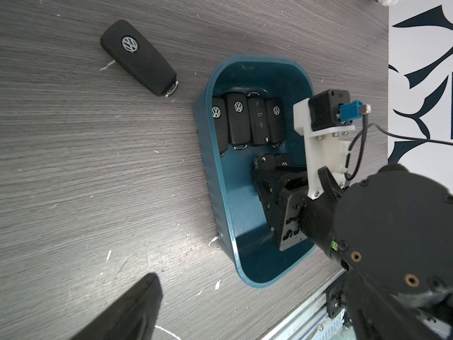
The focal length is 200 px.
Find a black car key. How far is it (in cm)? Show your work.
Pixel: (126, 45)
Opposite edges: (128, 73), (153, 47)
Size in the image = sqrt((153 - 128)**2 + (73 - 47)**2) = 36 px
Physical size ~ 3.5 cm
Distance from the camera = focal length * physical size / size in the image = 200 * 3.5 / 36 = 19.4 cm
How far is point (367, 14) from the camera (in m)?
0.50
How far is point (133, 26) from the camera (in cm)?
20.0
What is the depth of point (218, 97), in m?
0.25
